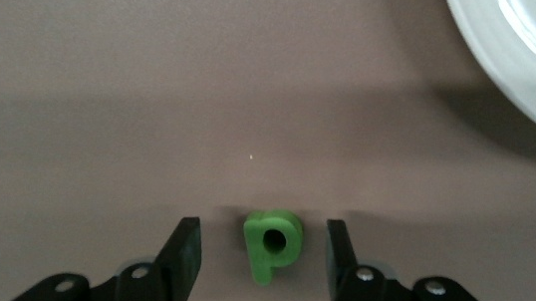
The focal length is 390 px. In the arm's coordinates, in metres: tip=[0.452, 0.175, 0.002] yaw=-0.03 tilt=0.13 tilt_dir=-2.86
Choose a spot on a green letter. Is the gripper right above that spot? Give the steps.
Green letter: pixel (269, 245)
Spot straight below the gripper: (266, 236)
Offset right in the picture: about 0.001 m
Offset up in the picture: about -0.006 m
Picture right, in the arm's axes = (cos(yaw), sin(yaw)) = (cos(-0.03), sin(-0.03)) = (1.000, -0.030)
Picture up, in the arm's axes = (-sin(yaw), cos(yaw)) = (0.030, 1.000)
Move = offset right * picture right + offset up * picture up = 0.001 * (1.000, -0.030) + (-0.006) * (0.030, 1.000) = (0.001, -0.006) m
Goal = tip + move = (0.452, 0.175) + (0.001, -0.006) = (0.453, 0.169) m
Length of the move = sqrt(0.001^2 + (-0.006)^2) = 0.006 m
Lined up (within 0.02 m)? 0.006 < 0.02, so yes
